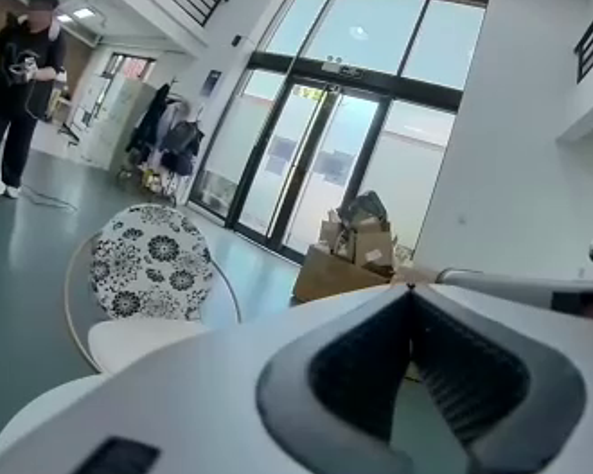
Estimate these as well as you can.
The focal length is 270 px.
Prompt: Is the spot at x=326, y=245 nearer the camera than the spot at x=389, y=171, or is it the reverse? Reply in plain English.
Response: The spot at x=326, y=245 is closer.

Prompt: Is the spot at x=566, y=196 in excess of 4 m from the lens? Return a boolean.
Response: False

Prompt: Is distance camera to the spot at x=407, y=268 smaller than 3 m? Return a boolean.
Response: True

Prompt: Depth to the spot at x=159, y=52, please. Reply in plain English.
Response: Somewhere near 5.01 m.

